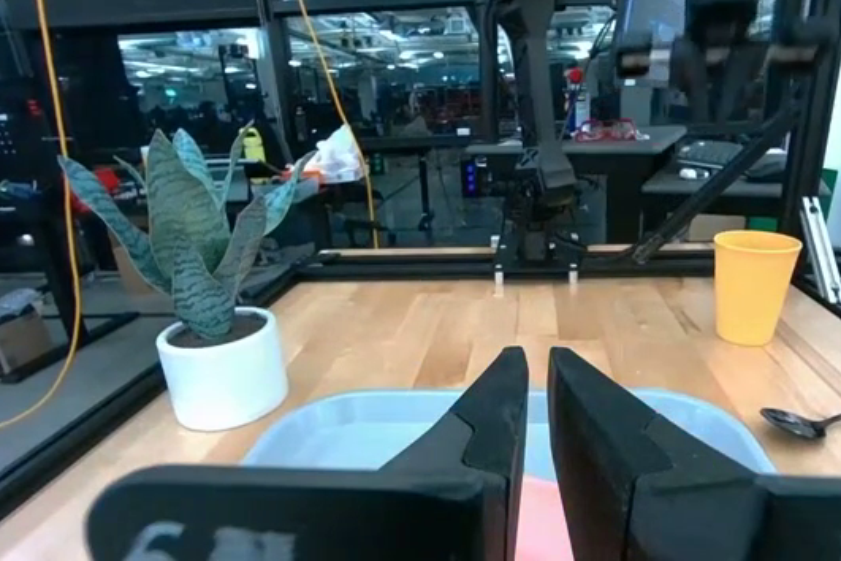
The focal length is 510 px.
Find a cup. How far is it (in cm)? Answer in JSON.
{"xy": [754, 254], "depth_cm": 50.1}
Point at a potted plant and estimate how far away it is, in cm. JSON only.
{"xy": [194, 257], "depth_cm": 39.9}
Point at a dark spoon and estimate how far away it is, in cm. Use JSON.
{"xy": [810, 428], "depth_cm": 39.1}
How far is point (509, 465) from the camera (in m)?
0.062
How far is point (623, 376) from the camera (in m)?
0.493
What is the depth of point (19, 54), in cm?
281.0
